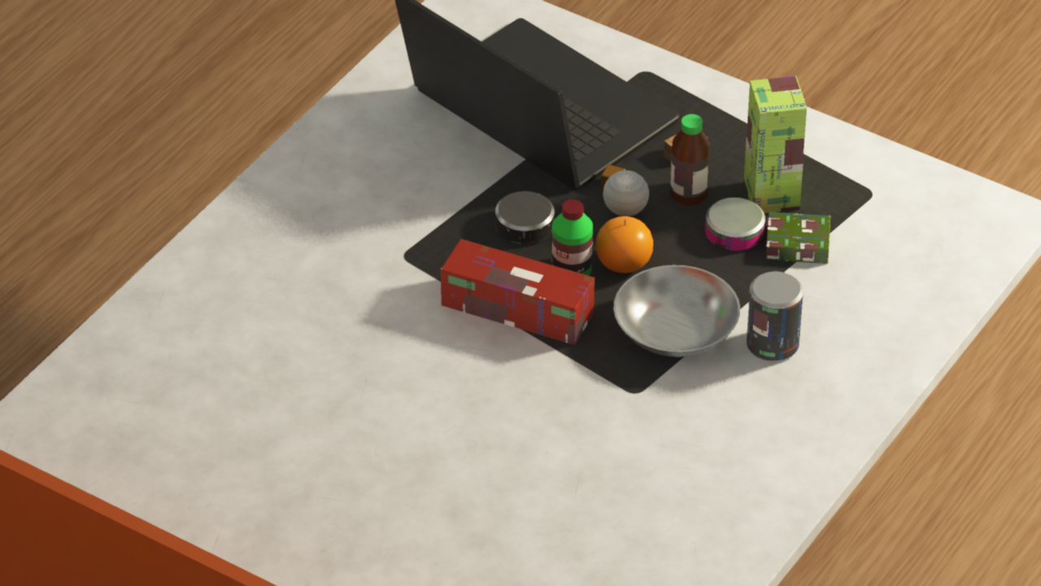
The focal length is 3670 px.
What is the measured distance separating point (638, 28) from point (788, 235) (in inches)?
59.13

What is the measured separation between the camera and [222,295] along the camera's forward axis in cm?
521.7

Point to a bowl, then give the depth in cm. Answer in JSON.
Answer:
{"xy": [677, 310], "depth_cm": 519.0}

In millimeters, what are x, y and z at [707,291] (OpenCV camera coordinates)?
(264, -2, 5190)

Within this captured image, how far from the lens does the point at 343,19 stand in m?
6.73

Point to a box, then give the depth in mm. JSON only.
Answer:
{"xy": [775, 144], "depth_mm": 5258}

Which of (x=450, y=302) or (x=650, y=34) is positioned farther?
(x=650, y=34)

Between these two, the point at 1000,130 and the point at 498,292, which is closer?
the point at 498,292

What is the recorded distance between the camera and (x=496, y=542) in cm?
486.9

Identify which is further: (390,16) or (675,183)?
(390,16)

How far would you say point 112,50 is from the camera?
6.66 meters

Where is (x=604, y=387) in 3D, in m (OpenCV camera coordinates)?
(0.117, 0.131, 5.083)

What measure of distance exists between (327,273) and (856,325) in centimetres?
75.8

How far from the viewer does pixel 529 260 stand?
16.958ft

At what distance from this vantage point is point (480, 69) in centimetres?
534.4

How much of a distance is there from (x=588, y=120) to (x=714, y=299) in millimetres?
435

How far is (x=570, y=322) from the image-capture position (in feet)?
16.79

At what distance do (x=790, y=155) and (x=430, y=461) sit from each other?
0.73m

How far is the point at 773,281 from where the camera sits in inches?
200.02
